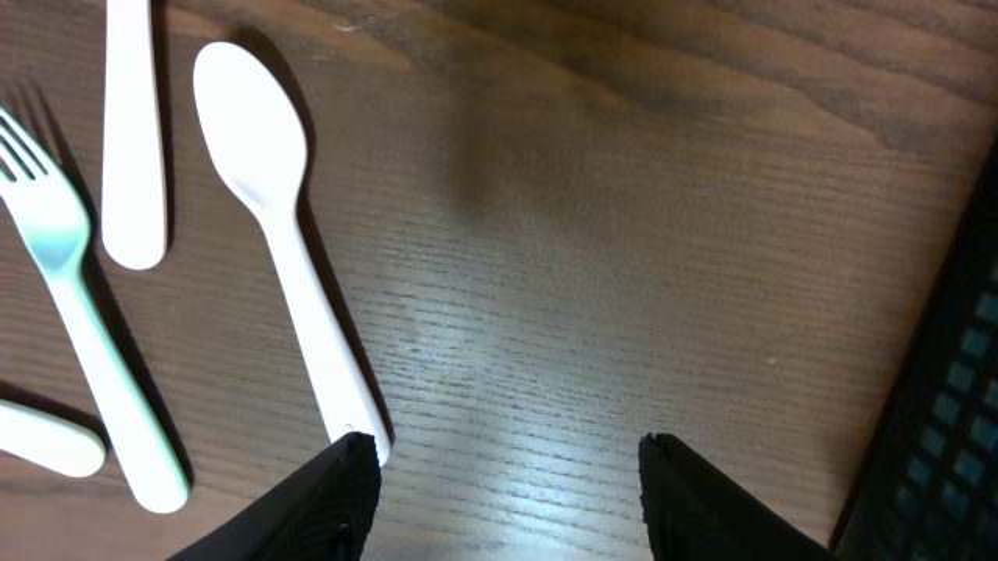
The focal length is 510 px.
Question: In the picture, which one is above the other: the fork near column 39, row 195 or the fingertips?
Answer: The fork near column 39, row 195.

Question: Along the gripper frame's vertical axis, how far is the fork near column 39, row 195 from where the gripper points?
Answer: Up by 2 centimeters.

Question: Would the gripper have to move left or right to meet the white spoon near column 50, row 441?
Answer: Left.

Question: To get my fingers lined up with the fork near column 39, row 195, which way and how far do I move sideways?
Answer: Left by 16 centimeters.

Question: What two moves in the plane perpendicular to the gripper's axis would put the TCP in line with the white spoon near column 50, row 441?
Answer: Left by 18 centimeters, then down by 7 centimeters.

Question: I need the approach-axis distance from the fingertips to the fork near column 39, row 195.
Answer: 10 centimeters.

